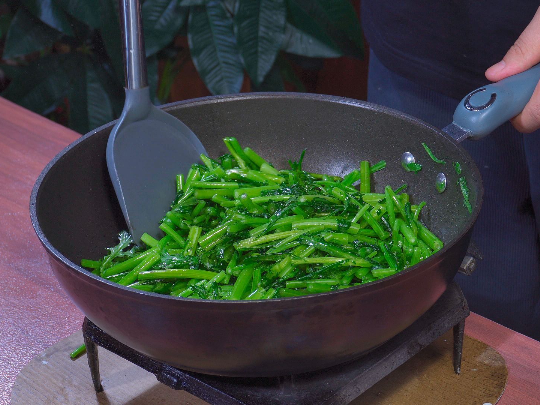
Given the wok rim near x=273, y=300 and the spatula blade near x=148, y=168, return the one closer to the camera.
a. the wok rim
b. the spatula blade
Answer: a
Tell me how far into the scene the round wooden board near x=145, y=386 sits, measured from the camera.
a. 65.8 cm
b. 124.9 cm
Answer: a
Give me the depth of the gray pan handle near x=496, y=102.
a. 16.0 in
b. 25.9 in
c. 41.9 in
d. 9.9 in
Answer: b
